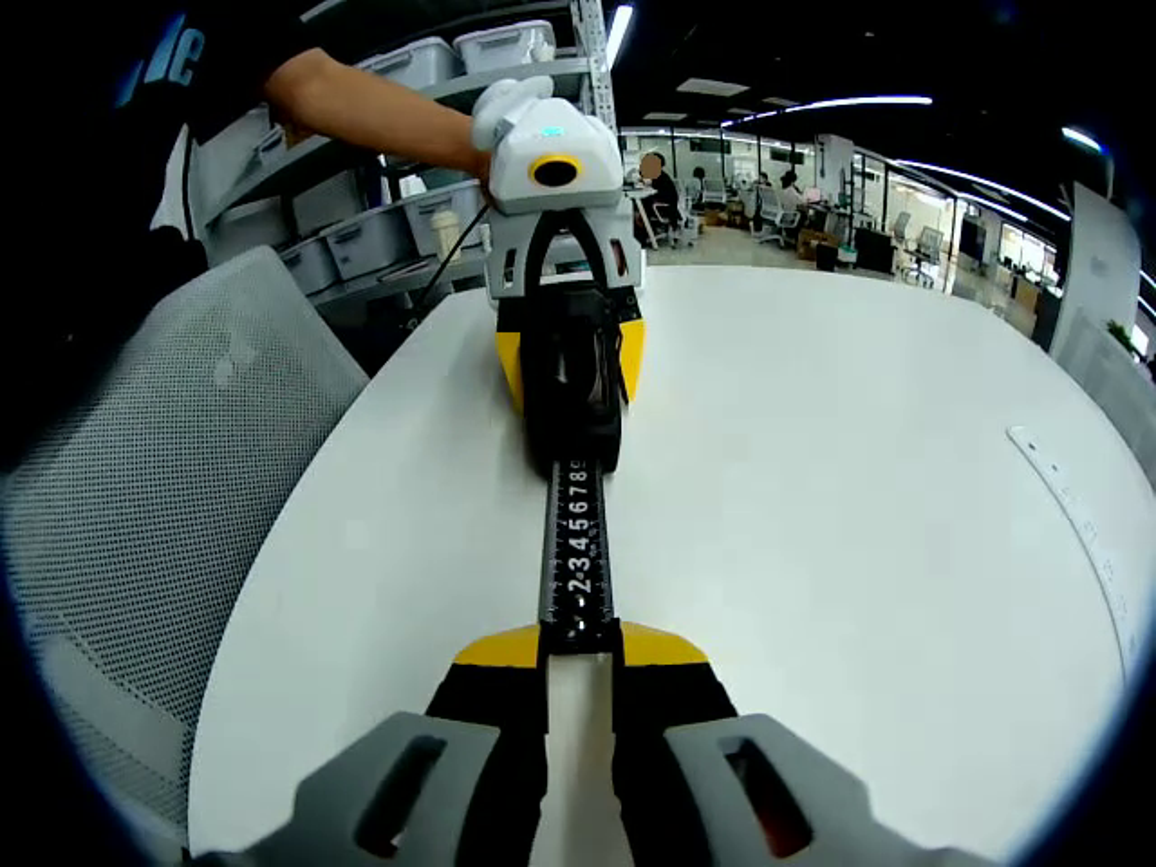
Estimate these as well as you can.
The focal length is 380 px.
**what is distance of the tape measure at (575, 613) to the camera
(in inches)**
Roughly 4.9 in

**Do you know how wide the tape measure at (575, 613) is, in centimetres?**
Roughly 2.5 cm

